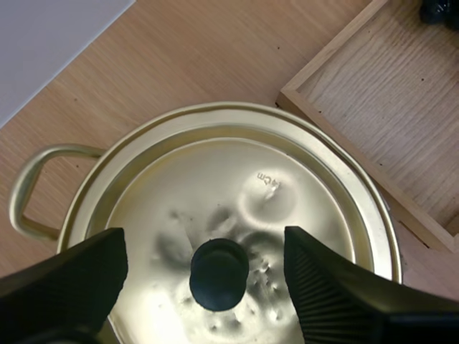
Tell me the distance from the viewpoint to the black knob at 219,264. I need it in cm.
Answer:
Around 11.2 cm
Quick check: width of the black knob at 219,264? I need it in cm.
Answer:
Around 2.4 cm
